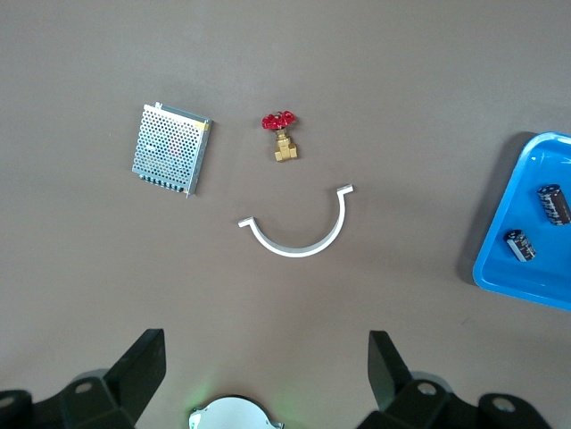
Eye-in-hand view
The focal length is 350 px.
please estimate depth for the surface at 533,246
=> The depth is 579 millimetres.
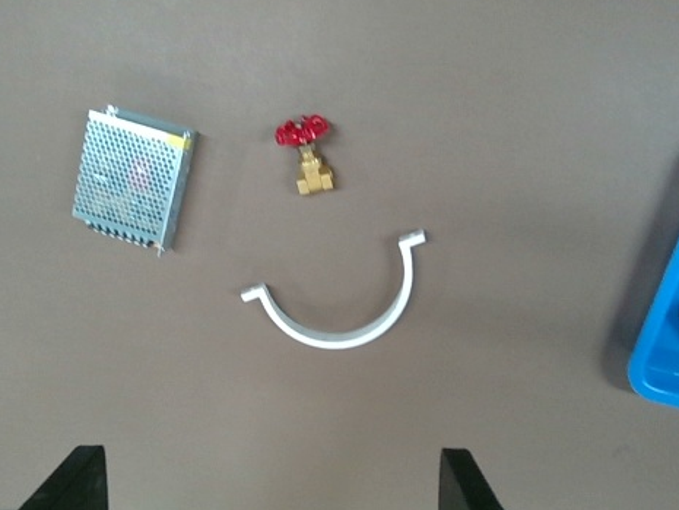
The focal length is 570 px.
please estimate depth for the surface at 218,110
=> The depth is 570 millimetres.
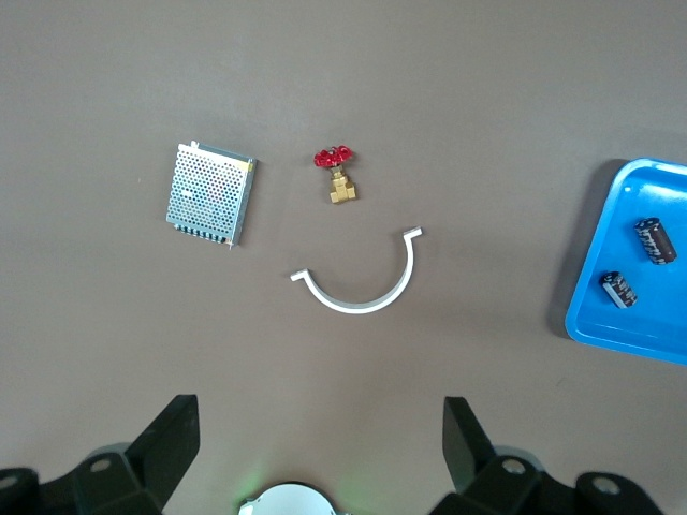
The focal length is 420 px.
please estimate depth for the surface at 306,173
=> The depth is 594 millimetres.
